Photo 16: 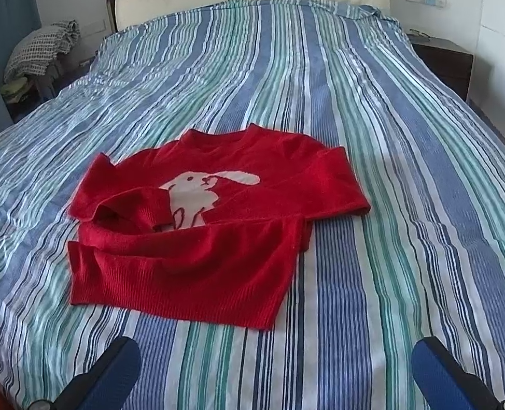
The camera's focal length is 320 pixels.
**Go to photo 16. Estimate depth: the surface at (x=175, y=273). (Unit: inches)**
13.8in

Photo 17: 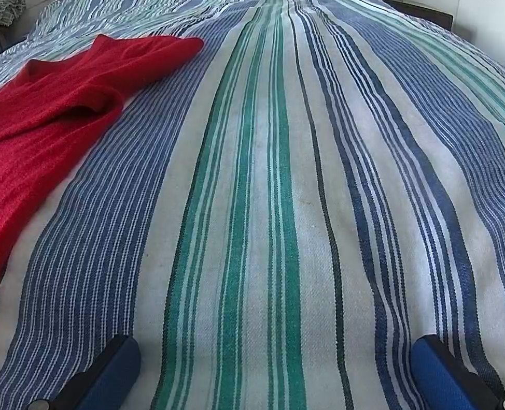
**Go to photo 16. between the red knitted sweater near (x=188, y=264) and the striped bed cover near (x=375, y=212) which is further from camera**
the striped bed cover

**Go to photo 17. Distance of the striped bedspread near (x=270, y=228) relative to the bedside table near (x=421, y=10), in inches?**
60.9in

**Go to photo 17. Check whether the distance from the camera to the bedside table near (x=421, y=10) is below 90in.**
yes

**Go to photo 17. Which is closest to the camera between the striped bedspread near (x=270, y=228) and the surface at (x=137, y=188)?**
the striped bedspread near (x=270, y=228)

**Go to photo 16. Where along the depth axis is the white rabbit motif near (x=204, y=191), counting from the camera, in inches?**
19.7in

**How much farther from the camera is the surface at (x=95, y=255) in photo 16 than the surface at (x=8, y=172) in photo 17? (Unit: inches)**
9.1in

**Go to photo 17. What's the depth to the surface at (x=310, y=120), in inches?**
7.0in

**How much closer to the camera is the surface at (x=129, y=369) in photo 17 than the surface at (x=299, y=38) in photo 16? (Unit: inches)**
46.6in

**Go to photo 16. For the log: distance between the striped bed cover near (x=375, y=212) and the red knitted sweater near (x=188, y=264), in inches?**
10.3in

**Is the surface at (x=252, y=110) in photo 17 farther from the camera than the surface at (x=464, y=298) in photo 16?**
no

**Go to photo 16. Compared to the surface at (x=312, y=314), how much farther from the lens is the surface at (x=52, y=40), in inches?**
55.6in

